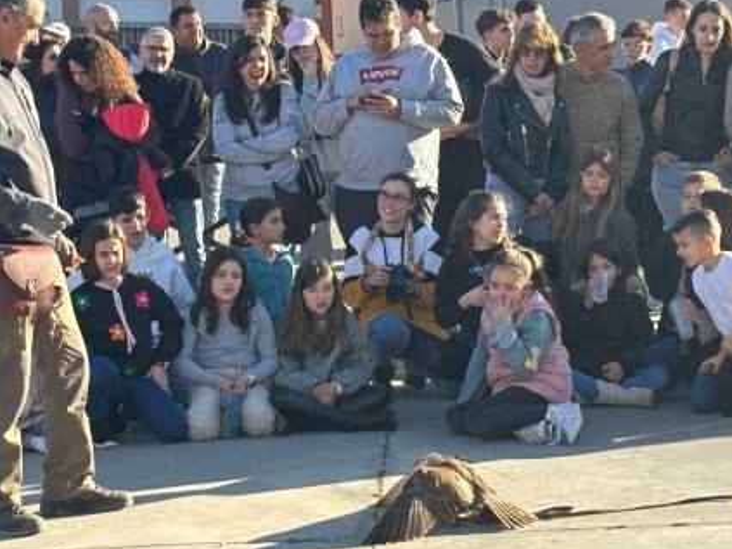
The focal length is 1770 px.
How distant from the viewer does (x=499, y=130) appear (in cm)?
980

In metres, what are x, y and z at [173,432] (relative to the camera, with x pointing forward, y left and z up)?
(8.24, 0.89, -0.73)

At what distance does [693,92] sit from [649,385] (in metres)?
2.22

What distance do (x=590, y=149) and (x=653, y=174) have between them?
1103 millimetres

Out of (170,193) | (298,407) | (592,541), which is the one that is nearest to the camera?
(592,541)

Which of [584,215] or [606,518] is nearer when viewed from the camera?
[606,518]

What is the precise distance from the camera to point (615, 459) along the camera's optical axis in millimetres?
7441

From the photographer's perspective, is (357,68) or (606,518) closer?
(606,518)

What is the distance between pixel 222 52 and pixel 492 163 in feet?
8.11

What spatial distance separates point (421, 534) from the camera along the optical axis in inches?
245

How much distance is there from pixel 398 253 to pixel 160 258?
1275mm

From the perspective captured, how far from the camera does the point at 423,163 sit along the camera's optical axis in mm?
9733

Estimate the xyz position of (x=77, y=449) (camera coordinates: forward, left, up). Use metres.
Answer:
(6.65, 1.08, -0.65)

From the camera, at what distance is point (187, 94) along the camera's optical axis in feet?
33.1

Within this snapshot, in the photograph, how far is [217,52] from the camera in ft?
37.6

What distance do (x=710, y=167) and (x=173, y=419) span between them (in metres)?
3.74

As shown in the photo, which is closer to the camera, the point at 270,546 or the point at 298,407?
the point at 270,546

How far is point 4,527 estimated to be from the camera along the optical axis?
21.0 feet

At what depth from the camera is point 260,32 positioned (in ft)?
37.0

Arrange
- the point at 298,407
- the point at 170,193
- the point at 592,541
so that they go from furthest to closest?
1. the point at 170,193
2. the point at 298,407
3. the point at 592,541

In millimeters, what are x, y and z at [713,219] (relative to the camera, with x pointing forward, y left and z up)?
(8532, -1678, 267)

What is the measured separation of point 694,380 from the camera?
8.57 m

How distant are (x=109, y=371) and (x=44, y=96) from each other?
7.25 feet
